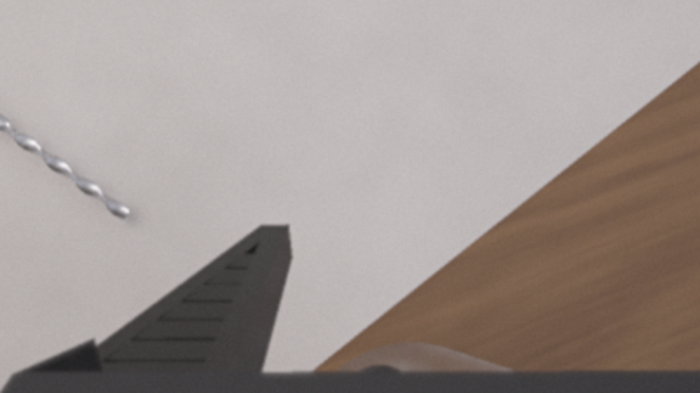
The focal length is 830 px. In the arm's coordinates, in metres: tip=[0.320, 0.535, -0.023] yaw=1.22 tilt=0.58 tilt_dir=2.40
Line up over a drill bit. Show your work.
Drill bit: pixel (6, 126)
Going straight down, the gripper lands at: (433, 217)
Offset right in the picture ≈ -0.090 m
Offset up in the picture ≈ 0.020 m
Picture right, in the arm's axes = (cos(yaw), sin(yaw)) = (cos(1.22), sin(1.22)) = (0.344, 0.939)
Picture up, in the arm's axes = (-sin(yaw), cos(yaw)) = (-0.939, 0.344)
Move = offset right · picture right + offset up · picture up = -0.090 · (0.344, 0.939) + 0.020 · (-0.939, 0.344) = (-0.050, -0.078) m
Target = tip + move = (0.320, 0.535) + (-0.050, -0.078) = (0.270, 0.457) m
Length of the move = √((-0.050)² + (-0.078)²) = 0.093 m
Lined up already (within 0.02 m)? 0.093 ≥ 0.02, so no
